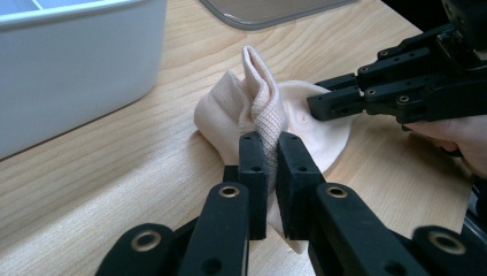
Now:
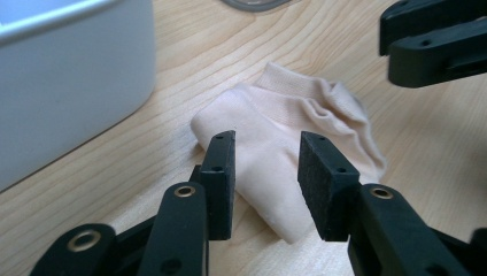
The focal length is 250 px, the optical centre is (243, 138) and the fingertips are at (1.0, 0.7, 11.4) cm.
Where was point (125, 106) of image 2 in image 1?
[131, 93]
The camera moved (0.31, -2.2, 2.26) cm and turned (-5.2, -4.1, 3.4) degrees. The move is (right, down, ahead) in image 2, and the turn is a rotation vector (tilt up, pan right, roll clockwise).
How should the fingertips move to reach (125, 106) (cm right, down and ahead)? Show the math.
Same point in image 1: (131, 93)
Lens distortion: small
With the camera's turn undone = (131, 93) rotated by (5.2, 4.1, -3.4) degrees = (147, 77)
Disparity in y = 77 - 106 = -29 px
Pixels from centre = 77 - 138 = -61 px
Depth = (focal length * move down - pixels from centre * move ahead) / disparity = (250 * (-2.2) - (-61) * 2.26) / (-29) = (-550 - (-137.86)) / (-29) = -412.14 / (-29) = 14.2 cm
Right of the camera = (x - centre x) * depth / focal length = (125 - 243) * 14.2 / 250 = -6.7 cm
Down from the camera = (y - centre y) * depth / focal length = (106 - 138) * 14.2 / 250 = -1.8 cm
Offset = (right, down, depth) - fingertips = (-6.7, -1.8, 14.2) - (1.0, 0.7, 11.4) = (-7.7, -2.5, 2.8) cm
If I closed now, would that point be between the fingertips? no
